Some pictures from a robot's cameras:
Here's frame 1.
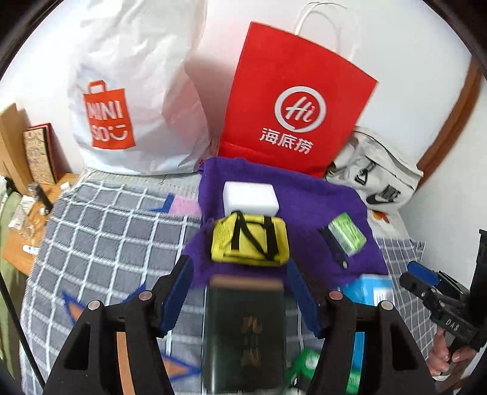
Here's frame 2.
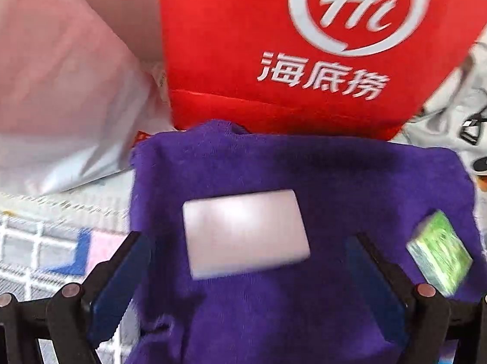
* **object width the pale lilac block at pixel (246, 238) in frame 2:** 5.3 centimetres
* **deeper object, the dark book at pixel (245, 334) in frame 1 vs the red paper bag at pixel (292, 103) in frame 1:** the red paper bag
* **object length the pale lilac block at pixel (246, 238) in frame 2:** 7.9 centimetres
